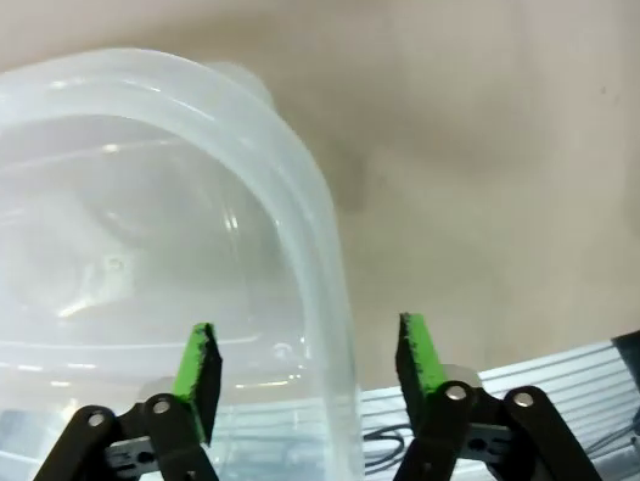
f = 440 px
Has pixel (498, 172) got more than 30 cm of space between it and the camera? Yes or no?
no
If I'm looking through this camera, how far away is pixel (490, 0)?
13.1 cm
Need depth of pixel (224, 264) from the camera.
19.3 cm
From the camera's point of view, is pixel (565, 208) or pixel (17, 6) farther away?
pixel (565, 208)
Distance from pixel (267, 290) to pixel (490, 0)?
15.2 cm
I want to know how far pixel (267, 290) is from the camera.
20.1 cm
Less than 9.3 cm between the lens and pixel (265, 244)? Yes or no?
no
